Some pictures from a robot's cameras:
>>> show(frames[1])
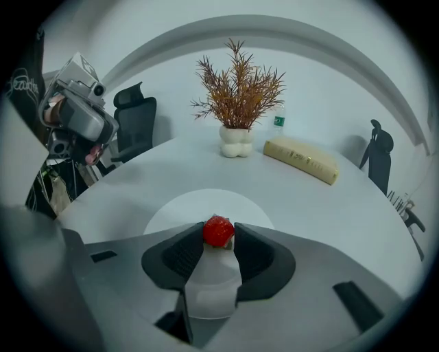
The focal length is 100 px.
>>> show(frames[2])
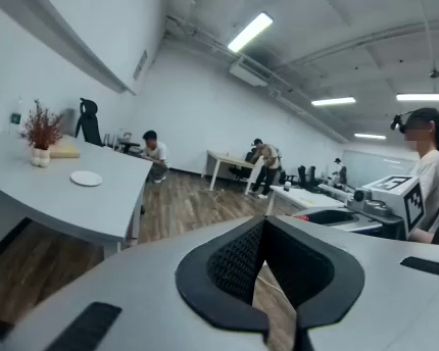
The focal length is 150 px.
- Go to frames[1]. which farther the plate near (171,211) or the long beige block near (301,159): the long beige block
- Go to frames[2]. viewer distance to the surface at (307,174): 524.8 cm
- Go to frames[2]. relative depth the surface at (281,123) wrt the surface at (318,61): 209.0 cm
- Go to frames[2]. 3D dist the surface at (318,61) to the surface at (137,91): 393.8 cm
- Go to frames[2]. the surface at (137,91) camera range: 282.9 cm
